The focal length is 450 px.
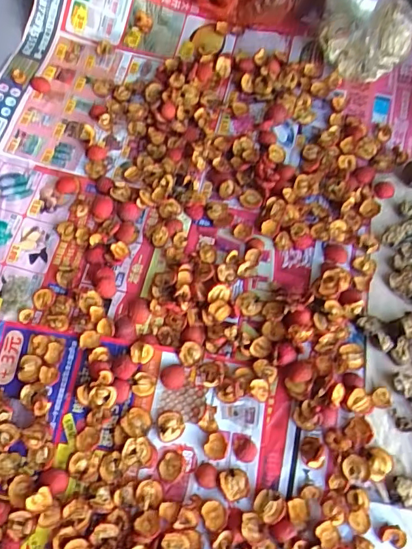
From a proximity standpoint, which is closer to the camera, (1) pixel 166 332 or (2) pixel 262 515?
(2) pixel 262 515

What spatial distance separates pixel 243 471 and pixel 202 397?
68 millimetres

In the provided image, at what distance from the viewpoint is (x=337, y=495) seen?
1.155 ft

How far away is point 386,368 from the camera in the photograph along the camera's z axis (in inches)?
15.60

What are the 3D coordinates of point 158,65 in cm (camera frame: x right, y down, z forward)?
(-5.5, -24.1, 52.5)

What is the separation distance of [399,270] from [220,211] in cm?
18.2

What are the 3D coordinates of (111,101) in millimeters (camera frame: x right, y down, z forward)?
(-106, -194, 509)

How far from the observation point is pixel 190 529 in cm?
33.8

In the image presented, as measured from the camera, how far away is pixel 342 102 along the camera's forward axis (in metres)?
0.515

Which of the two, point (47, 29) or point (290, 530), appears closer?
point (290, 530)

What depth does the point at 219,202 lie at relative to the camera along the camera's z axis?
17.94 inches

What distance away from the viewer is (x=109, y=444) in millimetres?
366

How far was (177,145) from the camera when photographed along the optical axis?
19.16 inches

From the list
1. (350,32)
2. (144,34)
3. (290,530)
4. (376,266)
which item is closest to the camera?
(290,530)

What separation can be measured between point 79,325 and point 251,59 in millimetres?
361

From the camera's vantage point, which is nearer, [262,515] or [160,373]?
[262,515]

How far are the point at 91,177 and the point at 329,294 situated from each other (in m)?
0.266

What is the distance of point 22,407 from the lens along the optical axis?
0.373m

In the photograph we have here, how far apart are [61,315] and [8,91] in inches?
10.51

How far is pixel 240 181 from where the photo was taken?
0.468 meters

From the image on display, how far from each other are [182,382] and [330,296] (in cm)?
15.5

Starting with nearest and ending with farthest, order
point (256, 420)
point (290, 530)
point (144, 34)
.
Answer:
point (290, 530), point (256, 420), point (144, 34)

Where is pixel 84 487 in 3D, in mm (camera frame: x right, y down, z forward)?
(-98, 171, 351)
